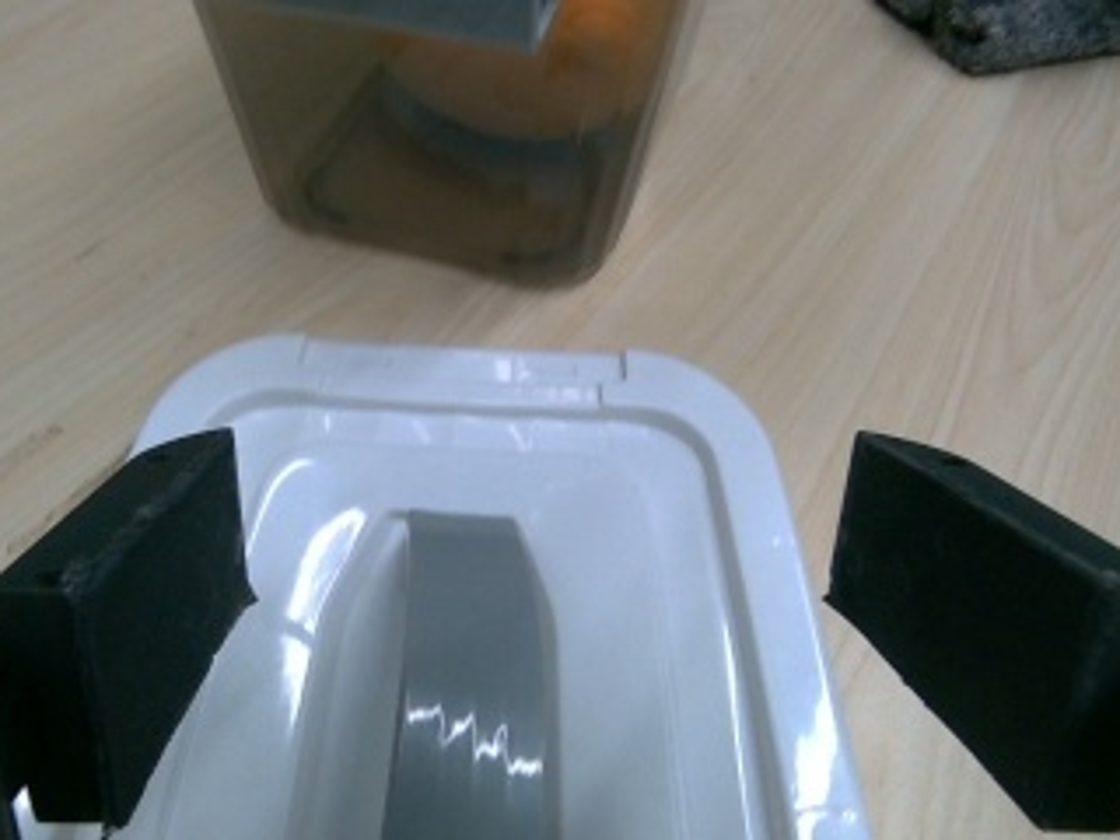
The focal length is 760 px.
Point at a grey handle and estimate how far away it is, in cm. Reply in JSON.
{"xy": [474, 673], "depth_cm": 13.1}
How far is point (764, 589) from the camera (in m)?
0.174
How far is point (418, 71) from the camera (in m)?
0.197
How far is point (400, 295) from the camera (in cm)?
25.1
